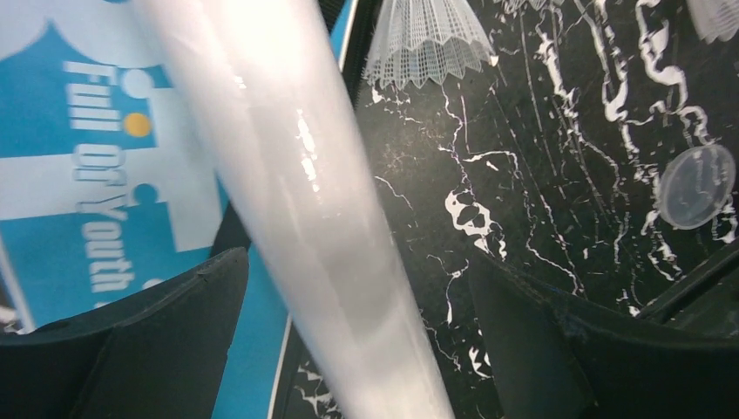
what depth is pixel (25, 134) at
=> Approximately 166 millimetres
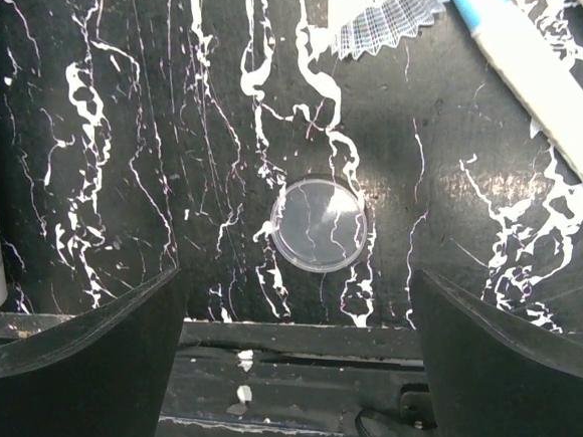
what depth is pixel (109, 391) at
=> Approximately 92 millimetres
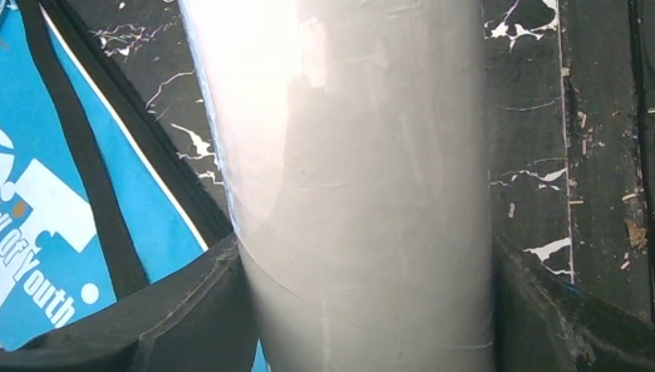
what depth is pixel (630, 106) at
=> Approximately 252 millimetres
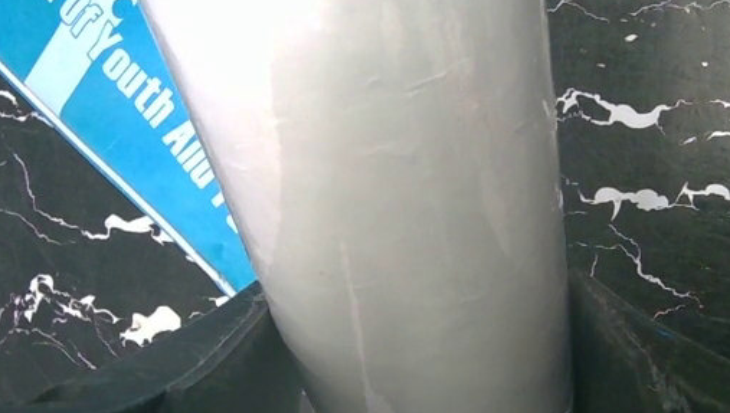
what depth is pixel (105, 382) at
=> Approximately 85 millimetres
